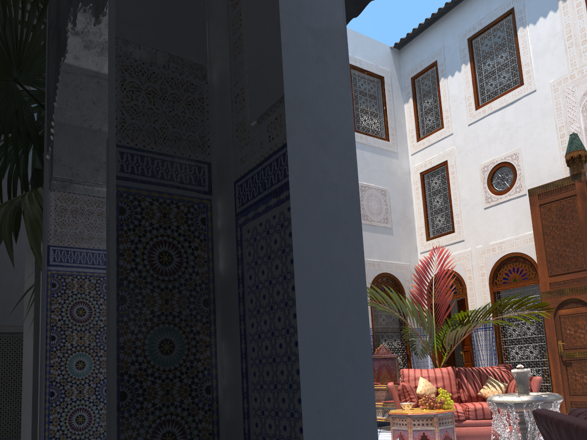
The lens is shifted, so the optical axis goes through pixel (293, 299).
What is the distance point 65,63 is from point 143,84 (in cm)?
115

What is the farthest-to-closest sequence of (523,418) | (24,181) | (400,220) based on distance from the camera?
(400,220), (24,181), (523,418)

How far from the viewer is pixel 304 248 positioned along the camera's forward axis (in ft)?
2.63

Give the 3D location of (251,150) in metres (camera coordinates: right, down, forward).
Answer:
(-0.10, -0.36, 1.23)

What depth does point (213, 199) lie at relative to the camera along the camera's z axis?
4.63ft

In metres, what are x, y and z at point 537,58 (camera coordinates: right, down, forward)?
(2.69, -2.65, 5.53)

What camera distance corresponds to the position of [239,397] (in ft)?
4.14

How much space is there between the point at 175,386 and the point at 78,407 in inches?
42.6

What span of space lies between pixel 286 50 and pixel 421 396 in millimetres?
4328

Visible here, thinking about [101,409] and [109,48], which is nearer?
[109,48]

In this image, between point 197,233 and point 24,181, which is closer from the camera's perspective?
point 197,233

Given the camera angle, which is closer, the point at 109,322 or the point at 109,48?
the point at 109,322

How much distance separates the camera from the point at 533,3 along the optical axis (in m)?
5.60

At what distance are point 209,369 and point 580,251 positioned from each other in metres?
4.84

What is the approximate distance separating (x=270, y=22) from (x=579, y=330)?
193 inches

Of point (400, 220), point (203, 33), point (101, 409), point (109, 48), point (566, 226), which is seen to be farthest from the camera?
point (400, 220)

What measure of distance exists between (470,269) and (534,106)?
6.35ft

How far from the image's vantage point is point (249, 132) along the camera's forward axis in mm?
1240

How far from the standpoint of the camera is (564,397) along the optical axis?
5059mm

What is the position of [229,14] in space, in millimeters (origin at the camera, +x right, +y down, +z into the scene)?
(-173, -773, 1360)

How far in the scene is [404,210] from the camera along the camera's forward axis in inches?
271

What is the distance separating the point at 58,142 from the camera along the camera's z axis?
2214 mm

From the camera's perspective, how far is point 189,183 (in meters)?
1.38
